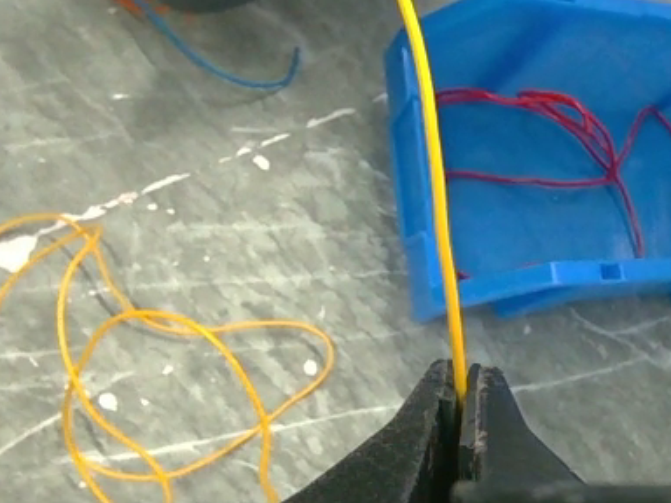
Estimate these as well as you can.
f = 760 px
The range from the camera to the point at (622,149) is 48.1 centimeters.
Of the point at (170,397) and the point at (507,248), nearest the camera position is the point at (170,397).
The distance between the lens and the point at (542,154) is 46.9 centimeters.
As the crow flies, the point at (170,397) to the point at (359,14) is 24.2 centimeters.
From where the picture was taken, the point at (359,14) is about 46.2 centimeters away.
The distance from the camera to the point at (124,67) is 41.9 centimeters.
